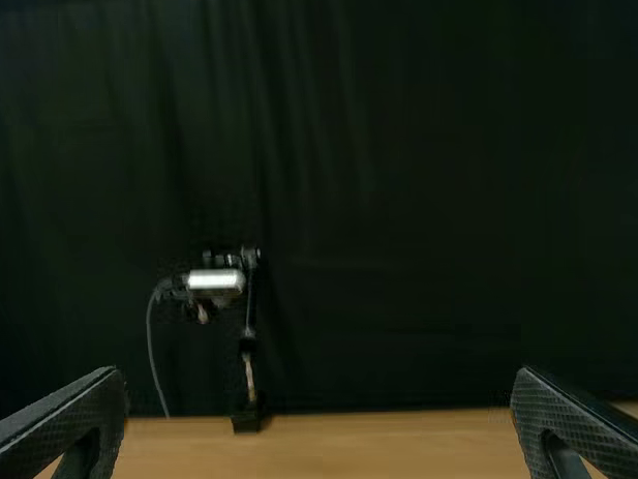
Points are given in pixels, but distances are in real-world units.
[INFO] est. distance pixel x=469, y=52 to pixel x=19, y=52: 865mm
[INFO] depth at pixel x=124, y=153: 789mm
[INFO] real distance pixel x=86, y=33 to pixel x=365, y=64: 543mm
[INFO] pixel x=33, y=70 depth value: 792mm
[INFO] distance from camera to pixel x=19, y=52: 791mm
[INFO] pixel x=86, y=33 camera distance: 769mm
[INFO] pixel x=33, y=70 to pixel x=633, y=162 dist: 1124mm
